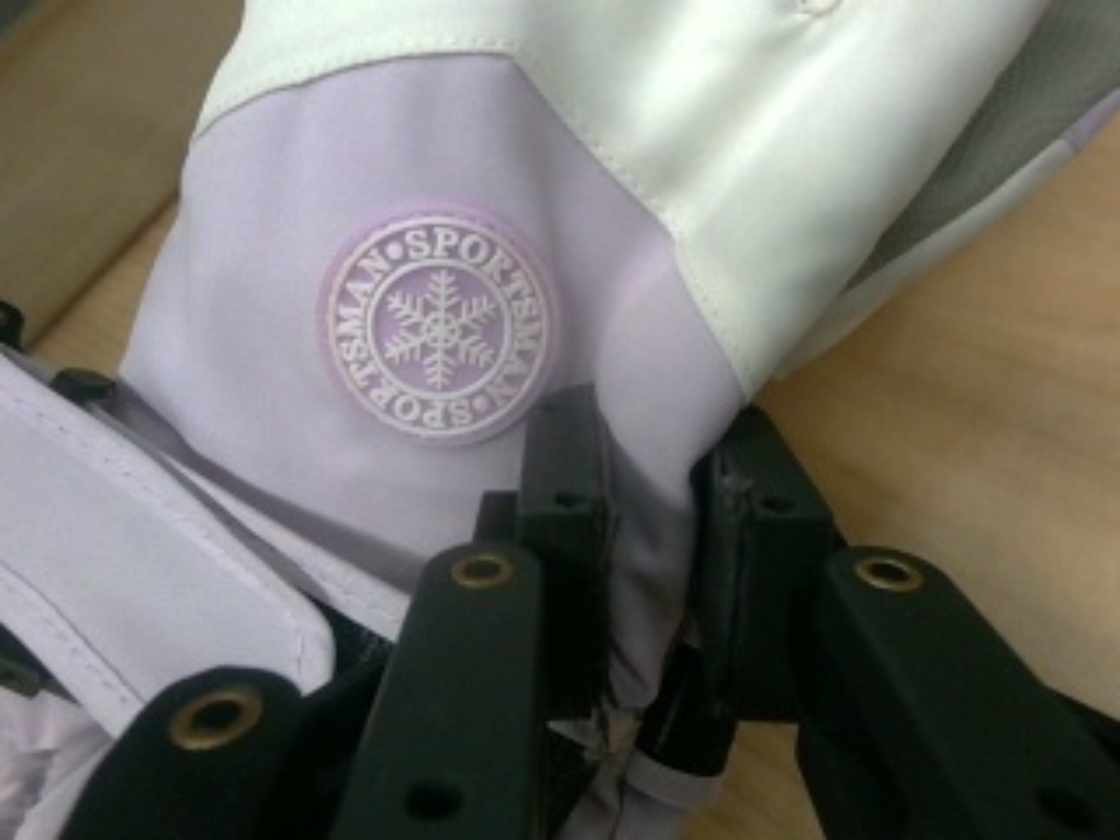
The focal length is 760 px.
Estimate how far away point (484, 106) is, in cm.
8.5
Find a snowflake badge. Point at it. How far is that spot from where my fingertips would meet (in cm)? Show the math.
Where the fingertips would meet: pixel (625, 463), depth ≈ 11.2 cm
Snowflake badge: pixel (432, 327), depth ≈ 9.0 cm
Forward = object depth − fingertip depth = 9.0 − 11.2 = -2.2 cm
Right of the fingertips ≈ -2.5 cm
Down from the fingertips ≈ -1.7 cm
Total distance = √(forward² + right² + down²) = √((-2.2)² + (-2.5)² + (-1.7)²) = 3.7 cm
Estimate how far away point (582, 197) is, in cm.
9.0
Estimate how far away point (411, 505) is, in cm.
9.6
